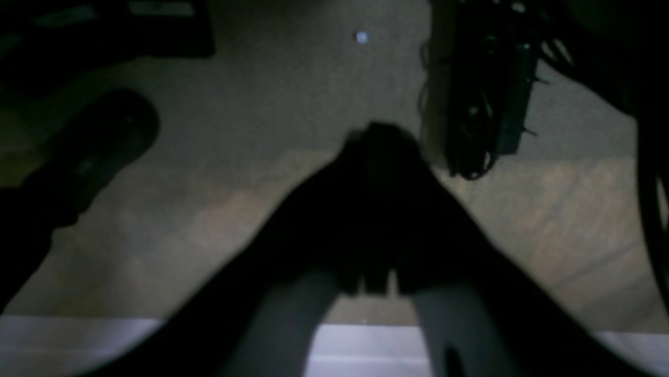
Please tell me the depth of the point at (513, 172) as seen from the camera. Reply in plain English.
70.8 cm.

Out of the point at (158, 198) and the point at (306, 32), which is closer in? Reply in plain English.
The point at (306, 32) is nearer.

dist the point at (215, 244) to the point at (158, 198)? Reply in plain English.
15.1 cm

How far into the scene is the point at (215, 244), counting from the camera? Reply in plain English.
Close to 87.9 cm.

